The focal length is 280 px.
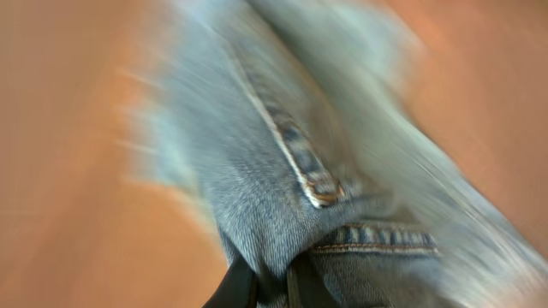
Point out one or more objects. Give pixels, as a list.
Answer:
- denim shorts [282, 172]

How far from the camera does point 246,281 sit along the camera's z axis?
6.5cm

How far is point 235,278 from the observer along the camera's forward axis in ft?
0.213
